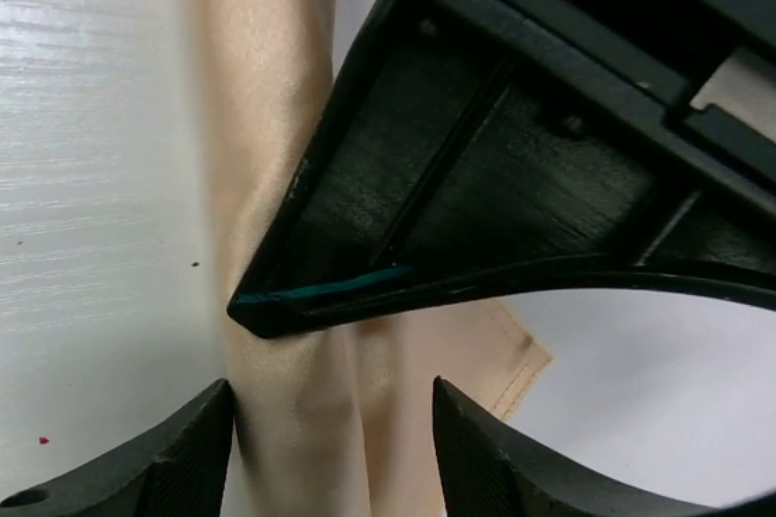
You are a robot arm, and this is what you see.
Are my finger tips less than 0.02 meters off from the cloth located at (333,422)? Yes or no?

yes

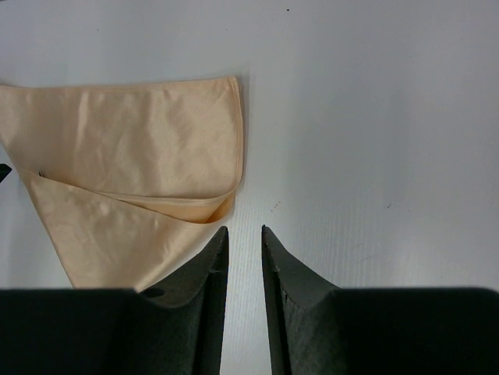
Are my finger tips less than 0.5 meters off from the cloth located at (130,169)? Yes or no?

yes

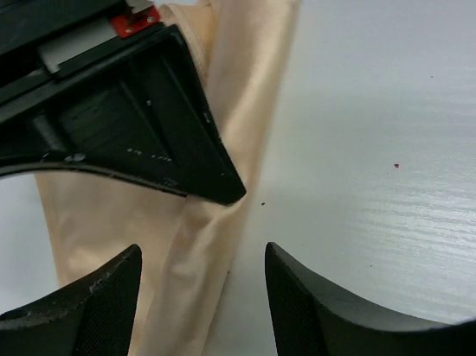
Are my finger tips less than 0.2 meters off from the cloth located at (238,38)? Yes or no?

yes

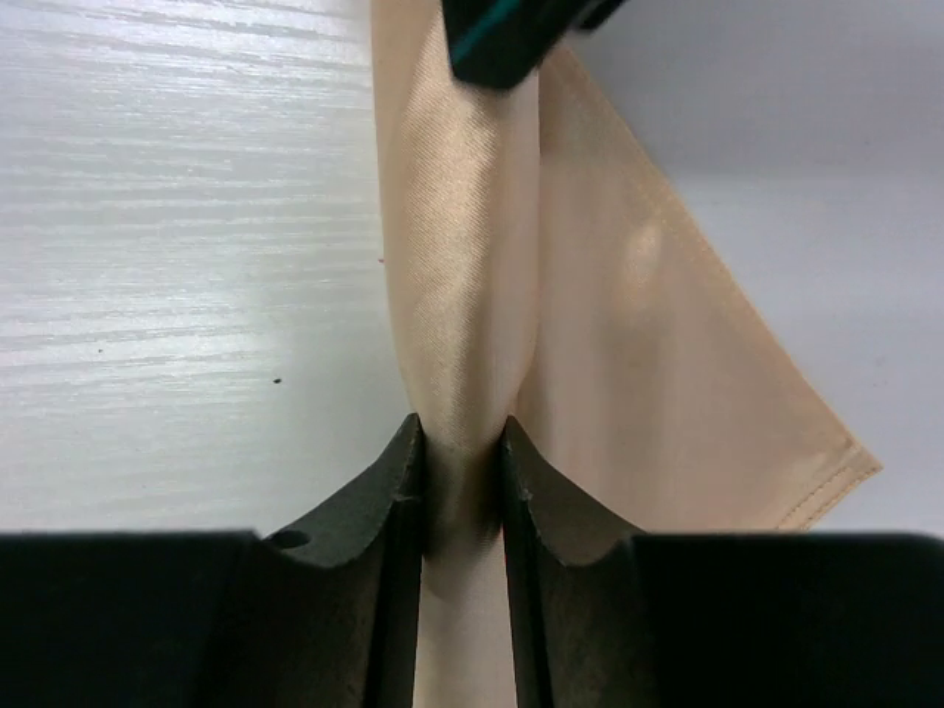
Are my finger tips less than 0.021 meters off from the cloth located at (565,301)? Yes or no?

no

